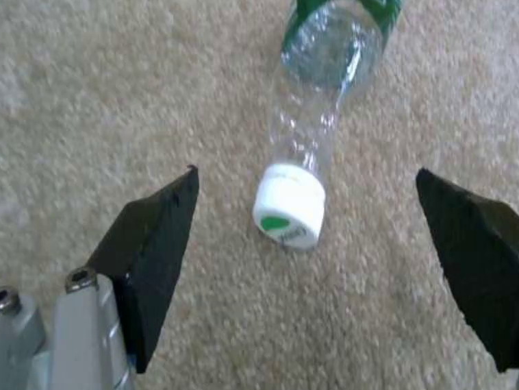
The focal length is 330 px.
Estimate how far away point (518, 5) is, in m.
0.297
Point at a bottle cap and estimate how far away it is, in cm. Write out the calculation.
Location: (287, 210)
Opposite edges: (256, 196), (323, 213)
Size in the image = √((323 - 256)² + (213 - 196)²) = 69 px
Physical size ≈ 3.0 cm
Depth = focal length · physical size / size in the image = 330 · 3.0 / 69 = 14.3 cm
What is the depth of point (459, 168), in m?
0.204
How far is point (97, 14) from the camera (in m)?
0.230
